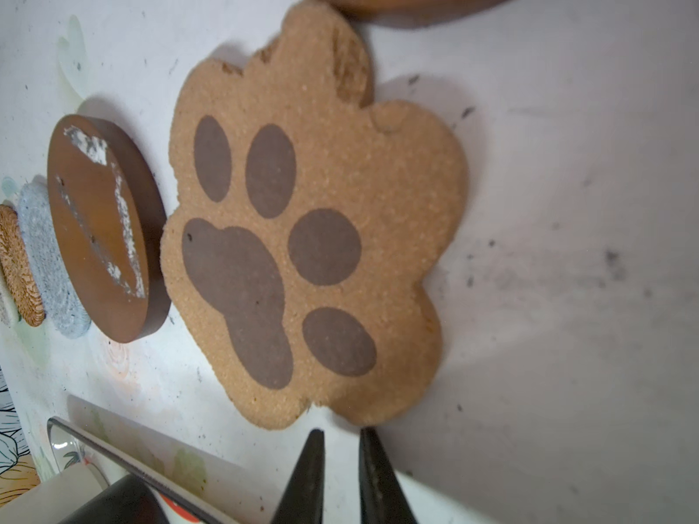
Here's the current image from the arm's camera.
(1) distance from camera to pixel 268,311?
Solution: about 9.7 cm
(2) Find the depth of pixel 315,426.
Solution: about 10.5 cm
(3) Camera distance of pixel 333,361?
Solution: about 8.7 cm
(4) Is pixel 389,227 less than 10 cm from the camera? (Y/N)
Solution: Y
